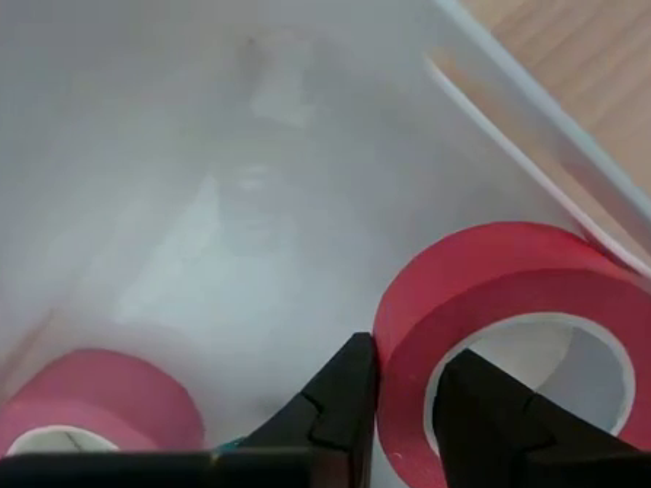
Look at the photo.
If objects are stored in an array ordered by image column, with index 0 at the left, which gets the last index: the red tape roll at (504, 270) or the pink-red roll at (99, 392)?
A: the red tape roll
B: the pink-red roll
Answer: A
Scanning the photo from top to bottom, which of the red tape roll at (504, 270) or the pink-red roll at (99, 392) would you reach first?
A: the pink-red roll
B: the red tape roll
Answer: B
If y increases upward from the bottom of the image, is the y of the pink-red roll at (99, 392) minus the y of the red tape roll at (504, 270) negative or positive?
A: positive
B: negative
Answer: B
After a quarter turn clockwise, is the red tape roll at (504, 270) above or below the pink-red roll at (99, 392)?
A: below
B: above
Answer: A
